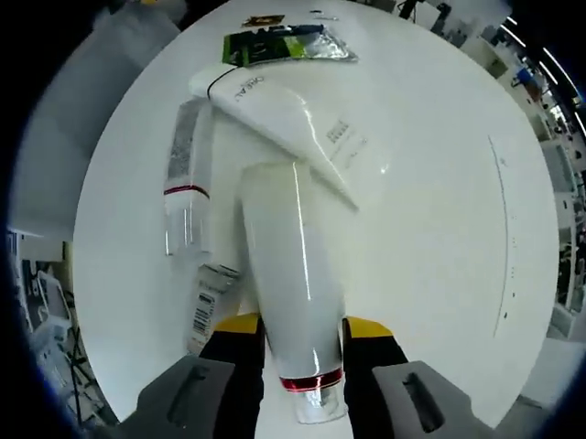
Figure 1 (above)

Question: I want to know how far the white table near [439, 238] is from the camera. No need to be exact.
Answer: Roughly 14 centimetres

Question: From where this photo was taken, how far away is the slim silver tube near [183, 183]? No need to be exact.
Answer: Roughly 10 centimetres

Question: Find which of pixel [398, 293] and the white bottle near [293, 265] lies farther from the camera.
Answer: Pixel [398, 293]

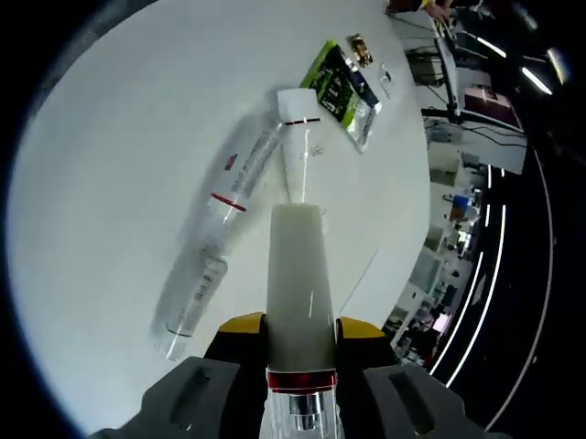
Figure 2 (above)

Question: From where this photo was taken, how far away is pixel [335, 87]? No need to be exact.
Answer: Roughly 20 centimetres

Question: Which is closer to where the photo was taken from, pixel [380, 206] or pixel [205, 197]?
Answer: Pixel [205, 197]

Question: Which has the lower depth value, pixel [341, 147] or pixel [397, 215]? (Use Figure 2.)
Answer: Pixel [341, 147]

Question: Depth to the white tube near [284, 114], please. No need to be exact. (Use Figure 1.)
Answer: Roughly 12 centimetres

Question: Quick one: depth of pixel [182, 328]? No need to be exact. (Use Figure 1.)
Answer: Roughly 12 centimetres

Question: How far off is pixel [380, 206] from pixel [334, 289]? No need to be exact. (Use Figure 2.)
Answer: Roughly 19 centimetres

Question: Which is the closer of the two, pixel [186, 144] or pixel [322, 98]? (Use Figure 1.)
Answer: Pixel [186, 144]

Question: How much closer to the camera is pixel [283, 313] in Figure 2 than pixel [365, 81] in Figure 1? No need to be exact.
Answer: 6 centimetres

